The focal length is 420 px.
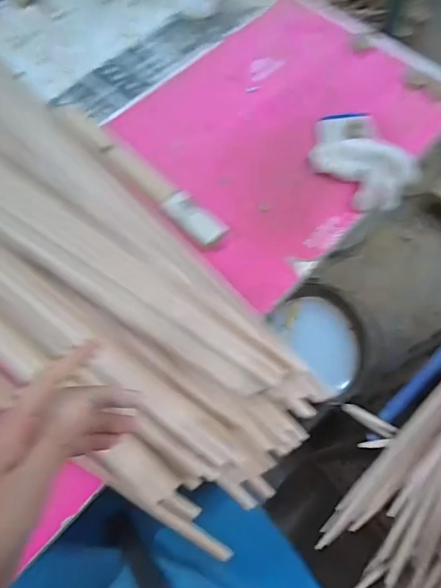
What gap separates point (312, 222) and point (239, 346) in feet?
0.672

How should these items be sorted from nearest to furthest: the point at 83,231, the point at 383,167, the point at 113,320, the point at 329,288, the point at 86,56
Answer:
the point at 113,320
the point at 83,231
the point at 383,167
the point at 86,56
the point at 329,288

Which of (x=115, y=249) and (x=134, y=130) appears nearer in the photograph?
(x=115, y=249)

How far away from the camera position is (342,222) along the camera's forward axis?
1.751 ft

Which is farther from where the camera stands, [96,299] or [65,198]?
[65,198]

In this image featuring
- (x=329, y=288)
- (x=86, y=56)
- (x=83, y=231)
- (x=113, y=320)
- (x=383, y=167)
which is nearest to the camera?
(x=113, y=320)

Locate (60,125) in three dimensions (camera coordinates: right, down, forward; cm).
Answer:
(-21.5, -22.7, 56.2)

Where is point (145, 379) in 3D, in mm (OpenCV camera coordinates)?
(-75, 86, 414)

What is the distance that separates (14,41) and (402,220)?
1.041 metres

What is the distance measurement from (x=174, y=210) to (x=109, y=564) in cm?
40.0

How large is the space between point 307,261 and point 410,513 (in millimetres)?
383

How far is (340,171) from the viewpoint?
1.777 feet

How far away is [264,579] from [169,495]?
148mm

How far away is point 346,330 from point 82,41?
0.795 m

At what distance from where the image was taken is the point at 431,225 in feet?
4.086

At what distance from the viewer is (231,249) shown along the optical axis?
49.8 cm

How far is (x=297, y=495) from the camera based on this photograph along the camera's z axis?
3.197 ft

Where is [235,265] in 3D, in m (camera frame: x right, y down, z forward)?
(0.018, -0.034, 0.490)

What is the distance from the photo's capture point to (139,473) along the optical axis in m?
0.377

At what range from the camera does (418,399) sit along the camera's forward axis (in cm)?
67.4

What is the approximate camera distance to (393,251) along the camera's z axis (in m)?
1.240

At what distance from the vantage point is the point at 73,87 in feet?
1.985

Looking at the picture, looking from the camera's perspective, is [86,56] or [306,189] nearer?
[306,189]
